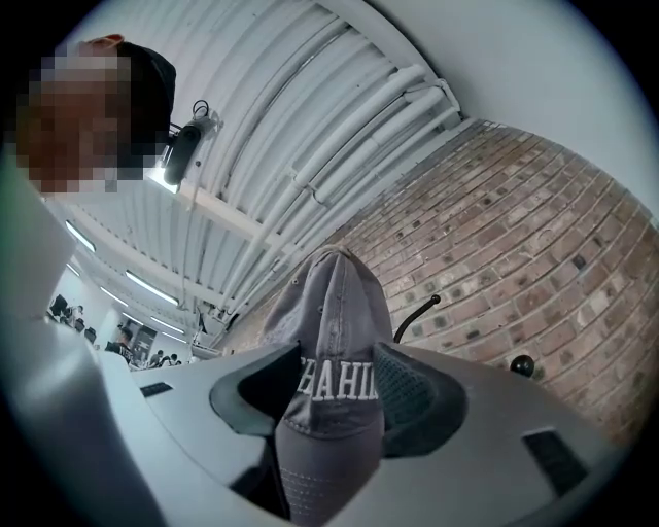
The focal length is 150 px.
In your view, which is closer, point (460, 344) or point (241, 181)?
point (460, 344)

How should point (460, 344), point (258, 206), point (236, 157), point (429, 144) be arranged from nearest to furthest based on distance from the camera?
point (460, 344) < point (429, 144) < point (236, 157) < point (258, 206)

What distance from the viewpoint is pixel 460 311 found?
0.364 meters

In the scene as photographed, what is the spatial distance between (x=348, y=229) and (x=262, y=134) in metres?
1.014

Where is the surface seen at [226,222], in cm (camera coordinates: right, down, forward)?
(-101.2, -40.9, 128.8)

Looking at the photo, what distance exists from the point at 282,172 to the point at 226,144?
1.803ft

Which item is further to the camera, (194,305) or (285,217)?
(194,305)

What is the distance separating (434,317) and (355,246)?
1.934 ft

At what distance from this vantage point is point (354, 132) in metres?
0.689

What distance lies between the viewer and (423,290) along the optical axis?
485 millimetres

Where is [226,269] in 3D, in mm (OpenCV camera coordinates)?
(-1570, 53, 2041)

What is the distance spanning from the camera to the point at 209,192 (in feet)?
4.011

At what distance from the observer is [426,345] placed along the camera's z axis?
394mm

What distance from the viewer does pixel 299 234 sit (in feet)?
4.648

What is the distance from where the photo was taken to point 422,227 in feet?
1.975

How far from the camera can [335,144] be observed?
2.384 ft

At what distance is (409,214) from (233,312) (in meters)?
2.612

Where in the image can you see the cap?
[334,350]
